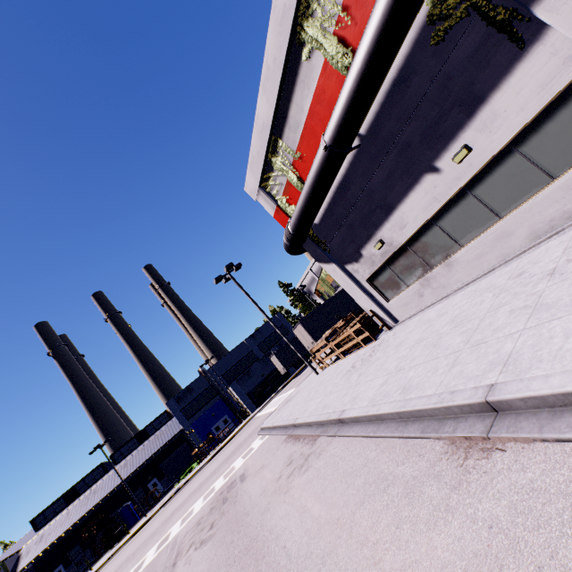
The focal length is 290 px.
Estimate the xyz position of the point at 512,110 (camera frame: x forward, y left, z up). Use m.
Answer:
(6.86, -5.44, 4.21)

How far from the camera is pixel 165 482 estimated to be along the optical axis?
152 feet

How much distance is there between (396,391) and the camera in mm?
6543

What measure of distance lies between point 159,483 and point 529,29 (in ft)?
199

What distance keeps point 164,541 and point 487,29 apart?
22.9 meters

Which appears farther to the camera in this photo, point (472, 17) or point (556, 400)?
point (472, 17)

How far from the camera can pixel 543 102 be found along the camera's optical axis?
643 cm

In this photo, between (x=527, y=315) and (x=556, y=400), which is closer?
(x=556, y=400)

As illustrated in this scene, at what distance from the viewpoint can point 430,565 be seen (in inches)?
113

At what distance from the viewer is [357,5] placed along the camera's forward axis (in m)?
7.97

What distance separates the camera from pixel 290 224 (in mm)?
13664

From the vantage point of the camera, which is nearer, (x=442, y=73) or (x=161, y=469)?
(x=442, y=73)

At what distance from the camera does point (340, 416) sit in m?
8.08

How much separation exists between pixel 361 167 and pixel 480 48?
4450mm

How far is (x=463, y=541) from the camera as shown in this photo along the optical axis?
2.83m

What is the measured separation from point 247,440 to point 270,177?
1948 cm

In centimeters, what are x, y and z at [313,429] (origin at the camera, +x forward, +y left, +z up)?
(1007, -96, -505)

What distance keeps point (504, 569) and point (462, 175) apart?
886 cm

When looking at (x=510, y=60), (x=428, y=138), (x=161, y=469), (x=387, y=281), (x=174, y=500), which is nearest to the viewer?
(x=510, y=60)

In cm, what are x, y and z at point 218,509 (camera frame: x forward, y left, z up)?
(1130, 267, -884)

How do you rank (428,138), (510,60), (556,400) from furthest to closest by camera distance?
1. (428,138)
2. (510,60)
3. (556,400)

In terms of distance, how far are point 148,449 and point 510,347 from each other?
54.0 m

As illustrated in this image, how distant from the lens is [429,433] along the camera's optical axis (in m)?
4.61
